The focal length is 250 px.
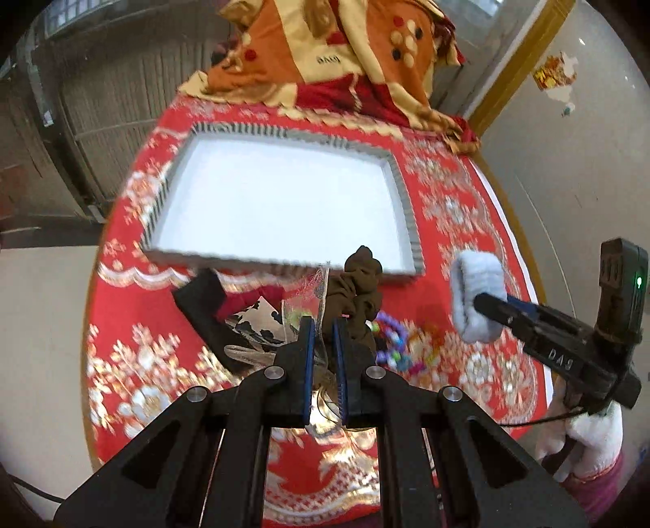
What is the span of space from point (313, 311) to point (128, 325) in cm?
22.1

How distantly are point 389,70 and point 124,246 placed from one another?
2.093 ft

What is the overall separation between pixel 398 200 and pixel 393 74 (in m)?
0.390

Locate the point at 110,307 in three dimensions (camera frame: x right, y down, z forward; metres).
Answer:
(-0.233, 0.046, 0.201)

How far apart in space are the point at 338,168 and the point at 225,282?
0.808 feet

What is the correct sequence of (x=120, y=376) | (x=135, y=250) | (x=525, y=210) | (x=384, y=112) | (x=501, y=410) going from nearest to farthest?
(x=120, y=376), (x=135, y=250), (x=501, y=410), (x=384, y=112), (x=525, y=210)

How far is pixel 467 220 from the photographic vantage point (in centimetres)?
42.1

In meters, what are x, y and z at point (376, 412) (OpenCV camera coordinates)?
(0.016, 0.042, 0.062)

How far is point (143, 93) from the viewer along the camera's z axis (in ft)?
1.701

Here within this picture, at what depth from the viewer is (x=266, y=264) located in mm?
247

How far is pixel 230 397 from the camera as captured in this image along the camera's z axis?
68mm

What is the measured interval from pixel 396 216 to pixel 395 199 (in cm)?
3.0

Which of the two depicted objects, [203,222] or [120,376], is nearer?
[120,376]

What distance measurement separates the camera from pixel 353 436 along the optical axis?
0.220 metres

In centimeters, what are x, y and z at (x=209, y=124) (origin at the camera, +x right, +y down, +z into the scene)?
(-17.2, -21.6, 31.3)

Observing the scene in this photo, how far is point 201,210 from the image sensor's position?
0.285 meters

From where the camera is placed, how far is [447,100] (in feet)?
2.252

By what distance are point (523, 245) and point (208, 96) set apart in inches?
30.85

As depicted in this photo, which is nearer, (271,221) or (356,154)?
(271,221)

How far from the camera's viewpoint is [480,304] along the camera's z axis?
0.176 metres

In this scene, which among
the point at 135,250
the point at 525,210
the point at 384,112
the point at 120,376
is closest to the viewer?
the point at 120,376

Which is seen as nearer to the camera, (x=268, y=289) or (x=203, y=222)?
(x=268, y=289)

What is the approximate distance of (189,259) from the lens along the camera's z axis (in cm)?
23.3
